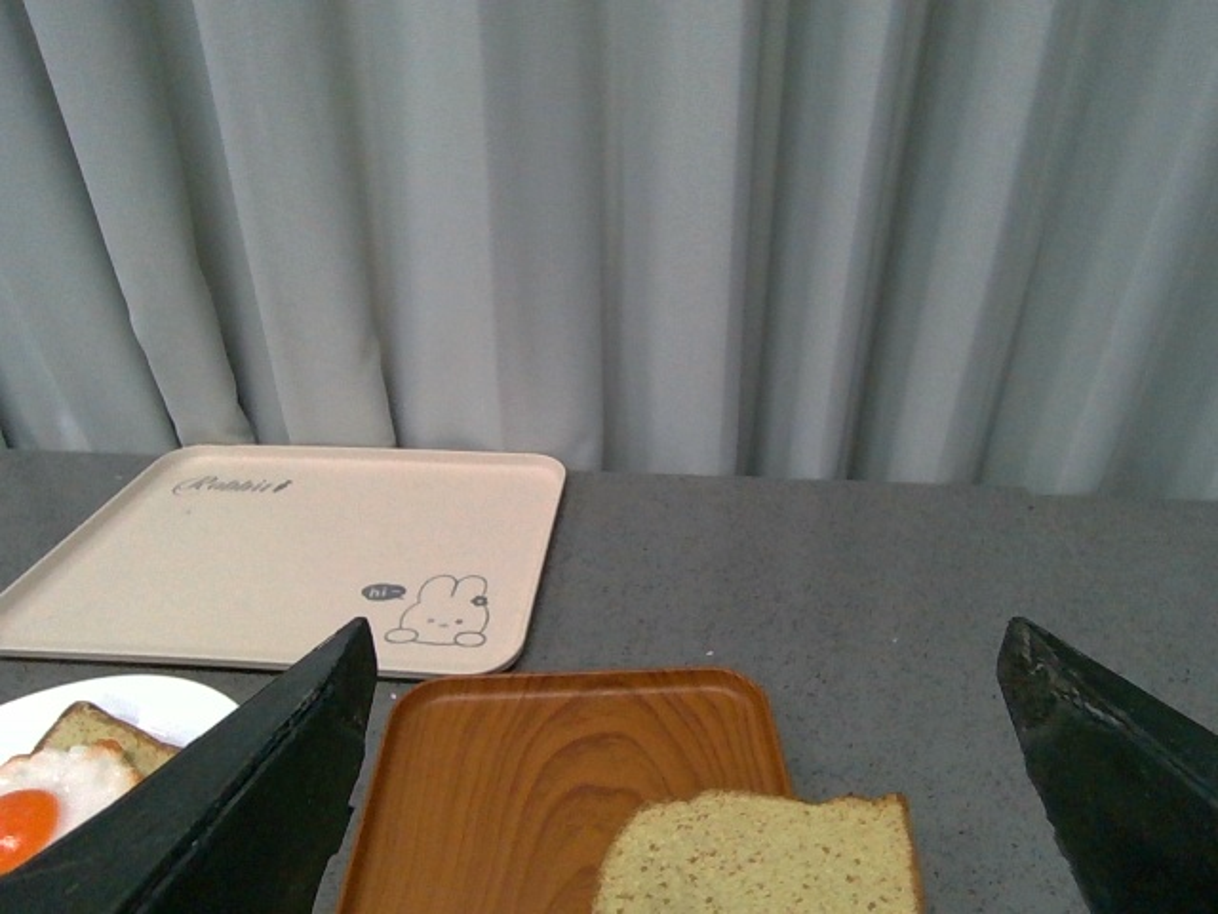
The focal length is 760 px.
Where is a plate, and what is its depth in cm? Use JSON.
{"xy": [176, 709], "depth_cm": 42.5}
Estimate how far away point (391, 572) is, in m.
0.57
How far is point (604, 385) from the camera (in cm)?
67.1
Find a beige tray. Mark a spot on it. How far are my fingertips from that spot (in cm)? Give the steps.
Where the fingertips would meet: pixel (669, 636), depth ≈ 10.0 cm
Beige tray: pixel (235, 553), depth ≈ 58.9 cm
Ahead = object depth - fingertip depth = 58.9 - 10.0 = 48.9 cm
Right of the fingertips ≈ -30.1 cm
Down from the fingertips ≈ 4.6 cm
Distance = √(ahead² + right² + down²) = √(48.9² + (-30.1)² + 4.6²) = 57.6 cm
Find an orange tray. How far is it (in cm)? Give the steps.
Pixel: (509, 779)
Opposite edges: (368, 798), (789, 785)
Span in the image = √((789 - 368)² + (798 - 785)²) = 421 px
Real span ≈ 22.2 cm
Distance = focal length × real span / span in the image = 760 × 22.2 / 421 = 40.1 cm
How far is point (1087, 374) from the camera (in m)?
0.61
